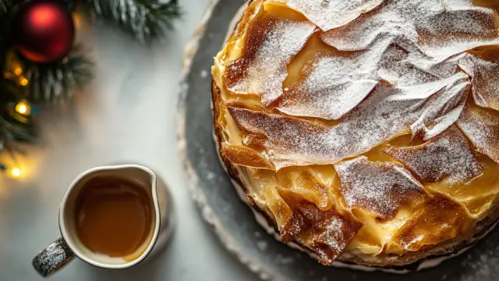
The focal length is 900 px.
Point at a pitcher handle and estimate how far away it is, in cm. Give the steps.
Pixel: (53, 257)
Endpoints: (37, 270), (68, 246)
Apparent size = √((68 − 37)² + (270 − 246)²) = 39 px
Physical size ≈ 2.7 cm
Distance = focal length × physical size / apparent size = 900 × 2.7 / 39 = 62.3 cm
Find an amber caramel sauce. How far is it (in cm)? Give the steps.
Pixel: (113, 216)
Endpoints: (89, 181), (136, 250)
Apparent size = √((136 − 89)² + (250 − 181)²) = 83 px
Physical size ≈ 6.0 cm
Distance = focal length × physical size / apparent size = 900 × 6.0 / 83 = 65.1 cm
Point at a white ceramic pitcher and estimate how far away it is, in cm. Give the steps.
Pixel: (70, 233)
Endpoints: (33, 263), (165, 188)
Apparent size = √((165 − 33)² + (263 − 188)²) = 152 px
Physical size ≈ 10.6 cm
Distance = focal length × physical size / apparent size = 900 × 10.6 / 152 = 62.8 cm
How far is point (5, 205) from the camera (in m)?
0.681
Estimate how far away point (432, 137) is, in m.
0.558
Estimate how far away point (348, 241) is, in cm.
55.7
